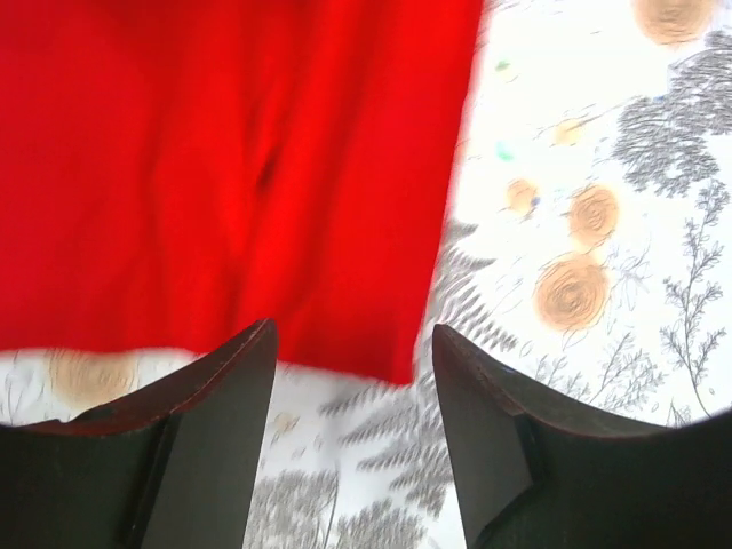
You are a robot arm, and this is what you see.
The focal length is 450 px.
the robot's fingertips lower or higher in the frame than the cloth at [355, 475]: higher
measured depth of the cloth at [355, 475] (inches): 9.1
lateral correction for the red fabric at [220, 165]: left
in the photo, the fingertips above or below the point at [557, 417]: above
